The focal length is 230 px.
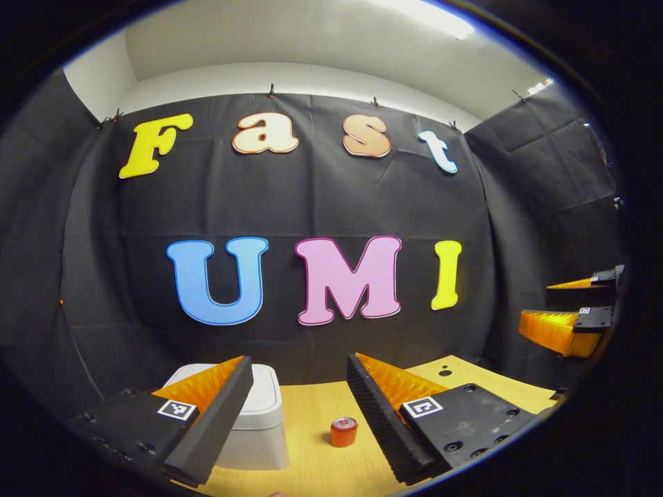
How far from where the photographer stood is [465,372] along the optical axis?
64.3cm

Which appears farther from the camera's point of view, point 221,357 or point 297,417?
point 221,357

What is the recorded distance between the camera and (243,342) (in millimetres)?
633

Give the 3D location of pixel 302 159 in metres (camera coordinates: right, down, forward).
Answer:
(-0.089, -0.344, 0.694)

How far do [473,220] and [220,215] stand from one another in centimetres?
100.9

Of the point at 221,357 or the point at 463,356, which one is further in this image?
the point at 463,356

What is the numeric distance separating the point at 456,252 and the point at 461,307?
0.271m

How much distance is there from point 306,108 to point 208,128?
394 millimetres

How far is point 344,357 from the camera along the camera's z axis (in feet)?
2.318

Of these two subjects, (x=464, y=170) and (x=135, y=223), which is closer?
(x=135, y=223)

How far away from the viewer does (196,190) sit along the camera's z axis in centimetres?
60.3

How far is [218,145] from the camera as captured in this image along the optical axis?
630 millimetres

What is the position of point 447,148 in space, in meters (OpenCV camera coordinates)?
(0.566, -0.533, 0.845)

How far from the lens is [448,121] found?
2.973 ft

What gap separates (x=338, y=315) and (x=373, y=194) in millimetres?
485

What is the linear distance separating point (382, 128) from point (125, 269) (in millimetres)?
1173

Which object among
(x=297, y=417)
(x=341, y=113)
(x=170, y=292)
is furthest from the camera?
(x=341, y=113)

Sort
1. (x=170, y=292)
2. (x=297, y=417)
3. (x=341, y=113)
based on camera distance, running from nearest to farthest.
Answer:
(x=297, y=417)
(x=170, y=292)
(x=341, y=113)

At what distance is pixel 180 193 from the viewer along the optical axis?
23.15 inches

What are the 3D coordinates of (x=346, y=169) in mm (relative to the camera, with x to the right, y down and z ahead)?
(59, -314, 731)

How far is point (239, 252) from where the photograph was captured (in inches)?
24.93

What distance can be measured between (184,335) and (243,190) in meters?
0.604

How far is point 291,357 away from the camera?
667 millimetres
